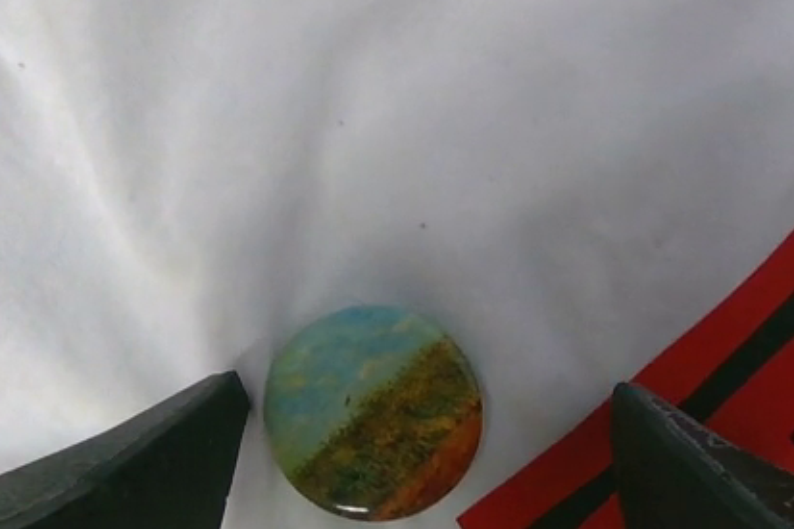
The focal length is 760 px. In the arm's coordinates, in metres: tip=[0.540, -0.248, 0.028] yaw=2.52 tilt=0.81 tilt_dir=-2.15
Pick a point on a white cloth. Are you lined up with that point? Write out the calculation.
White cloth: at (256, 100)
Going straight down, the gripper lands at: (423, 395)
Error right in the picture ≈ -0.033 m
Error up in the picture ≈ 0.058 m
Picture right, in the arm's axes = (cos(yaw), sin(yaw)) = (cos(2.52), sin(2.52)) = (-0.813, 0.582)
Picture up, in the arm's axes = (-sin(yaw), cos(yaw)) = (-0.582, -0.813)
Move = error right * picture right + error up * picture up = -0.033 * (-0.813, 0.582) + 0.058 * (-0.582, -0.813) = (-0.007, -0.066) m
Target = tip + move = (0.540, -0.248) + (-0.007, -0.066) = (0.533, -0.314) m
Distance to move = sqrt((-0.007)^2 + (-0.066)^2) = 0.066 m
Lined up (within 0.02 m)? 0.066 >= 0.02, so no
